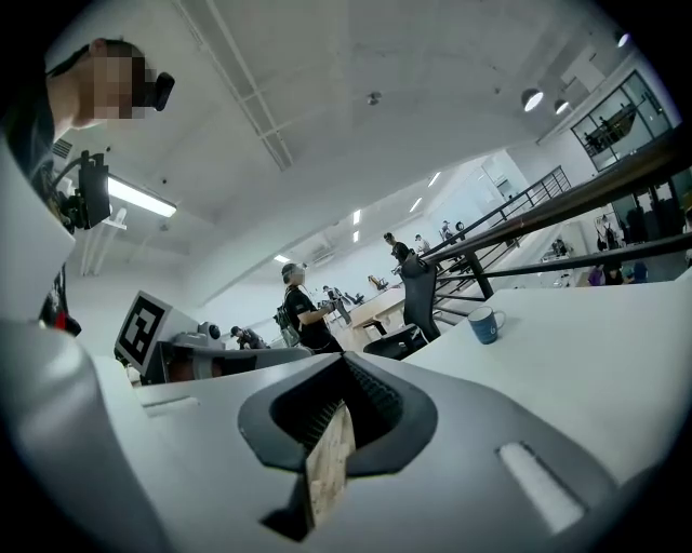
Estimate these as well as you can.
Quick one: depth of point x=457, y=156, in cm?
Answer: 239.9 cm.
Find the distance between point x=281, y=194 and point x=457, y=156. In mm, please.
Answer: 3363 mm.
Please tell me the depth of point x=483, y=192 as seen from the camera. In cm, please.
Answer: 394.4 cm.
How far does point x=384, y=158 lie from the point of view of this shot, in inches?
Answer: 90.9 in.
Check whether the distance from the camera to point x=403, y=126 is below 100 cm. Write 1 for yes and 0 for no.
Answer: 0
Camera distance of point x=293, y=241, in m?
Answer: 2.491 m.
